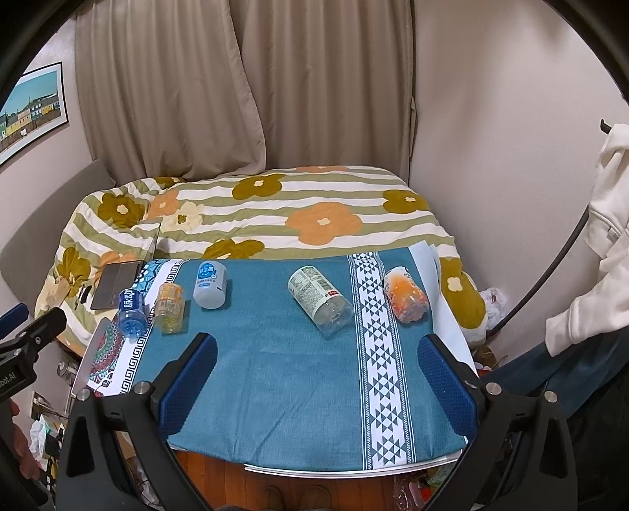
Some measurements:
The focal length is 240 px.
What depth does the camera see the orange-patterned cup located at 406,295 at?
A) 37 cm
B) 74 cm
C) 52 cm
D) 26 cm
A) 37 cm
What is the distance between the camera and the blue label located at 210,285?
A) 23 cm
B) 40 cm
B) 40 cm
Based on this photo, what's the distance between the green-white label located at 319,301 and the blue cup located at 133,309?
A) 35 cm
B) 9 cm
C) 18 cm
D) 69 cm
A) 35 cm
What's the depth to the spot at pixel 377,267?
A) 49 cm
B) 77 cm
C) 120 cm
A) 49 cm
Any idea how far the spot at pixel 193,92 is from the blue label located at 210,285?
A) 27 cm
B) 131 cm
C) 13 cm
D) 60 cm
B) 131 cm
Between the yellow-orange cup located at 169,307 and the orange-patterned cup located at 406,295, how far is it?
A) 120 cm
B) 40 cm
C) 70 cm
B) 40 cm
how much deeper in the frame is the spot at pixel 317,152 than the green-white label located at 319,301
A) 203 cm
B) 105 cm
B) 105 cm
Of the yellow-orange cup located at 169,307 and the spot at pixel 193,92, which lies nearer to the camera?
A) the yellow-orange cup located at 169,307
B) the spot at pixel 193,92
A) the yellow-orange cup located at 169,307
